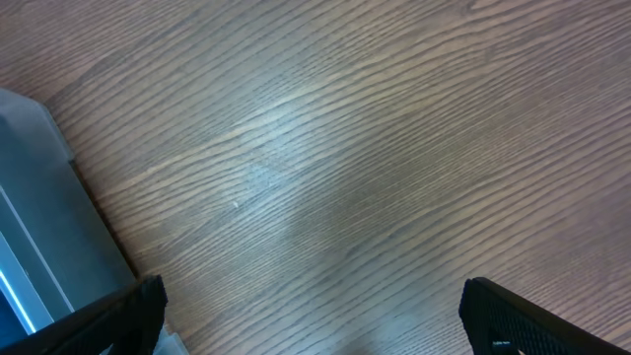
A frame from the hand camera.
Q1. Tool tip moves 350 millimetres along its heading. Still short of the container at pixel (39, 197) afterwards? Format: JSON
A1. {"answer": false}

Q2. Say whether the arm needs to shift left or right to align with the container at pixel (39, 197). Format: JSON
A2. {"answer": "left"}

